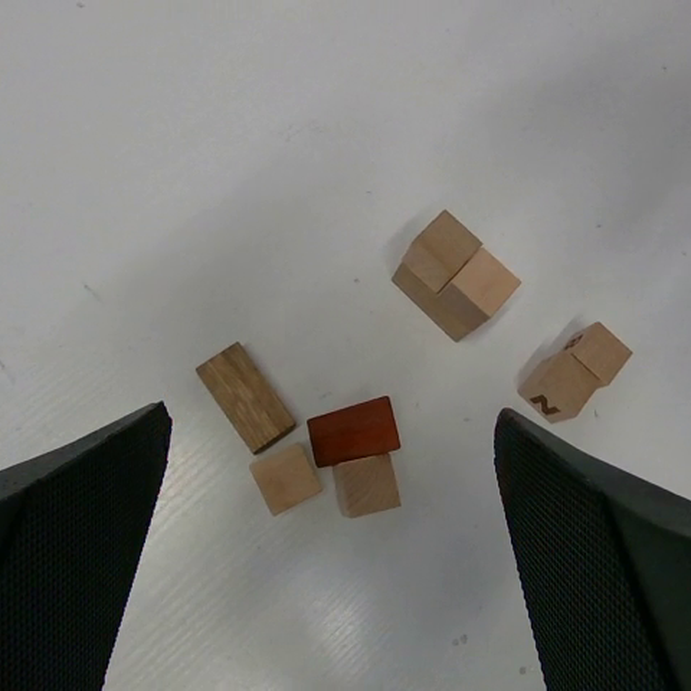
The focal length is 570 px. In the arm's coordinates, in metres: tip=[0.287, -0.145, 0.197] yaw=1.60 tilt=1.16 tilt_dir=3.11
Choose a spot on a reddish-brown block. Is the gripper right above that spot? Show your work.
Reddish-brown block: pixel (360, 431)
Where the gripper would land: (300, 462)
Gap right in the picture ~ 0.033 m
Gap up in the picture ~ 0.018 m
Picture right, in the arm's axes = (cos(yaw), sin(yaw)) = (cos(1.60), sin(1.60)) = (-0.029, 1.000)
Picture up, in the arm's axes = (-sin(yaw), cos(yaw)) = (-1.000, -0.029)
Move = gap right * picture right + gap up * picture up = 0.033 * (-0.029, 1.000) + 0.018 * (-1.000, -0.029) = (-0.019, 0.032) m
Goal = tip + move = (0.287, -0.145) + (-0.019, 0.032) = (0.268, -0.113) m
Distance to move = sqrt((-0.019)**2 + 0.032**2) = 0.037 m
Lined up (within 0.02 m)? 0.037 >= 0.02, so no
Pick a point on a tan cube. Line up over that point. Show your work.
Tan cube: pixel (287, 478)
Where the gripper would land: (300, 462)
Gap right in the picture ~ -0.006 m
Gap up in the picture ~ -0.009 m
Picture right, in the arm's axes = (cos(yaw), sin(yaw)) = (cos(1.60), sin(1.60)) = (-0.029, 1.000)
Picture up, in the arm's axes = (-sin(yaw), cos(yaw)) = (-1.000, -0.029)
Move = gap right * picture right + gap up * picture up = -0.006 * (-0.029, 1.000) + (-0.009) * (-1.000, -0.029) = (0.009, -0.006) m
Goal = tip + move = (0.287, -0.145) + (0.009, -0.006) = (0.296, -0.151) m
Distance to move = sqrt(0.009**2 + (-0.006)**2) = 0.011 m
Lined up to begin with (within 0.02 m)? 0.011 < 0.02, so yes
